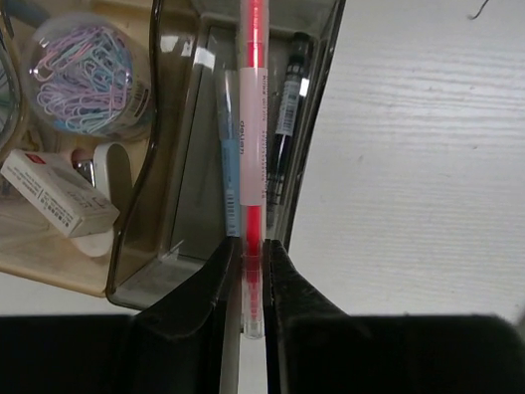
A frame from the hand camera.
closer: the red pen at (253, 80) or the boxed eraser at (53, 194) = the red pen
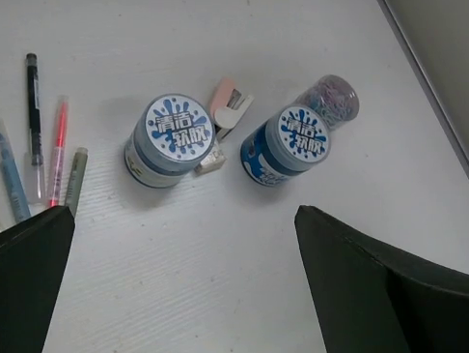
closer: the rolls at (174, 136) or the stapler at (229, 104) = the rolls
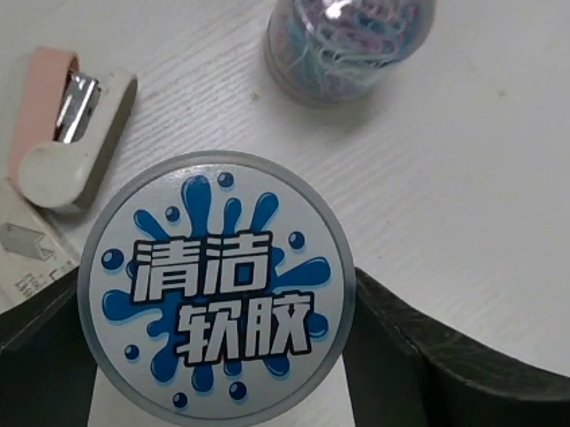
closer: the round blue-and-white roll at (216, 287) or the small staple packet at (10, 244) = the round blue-and-white roll
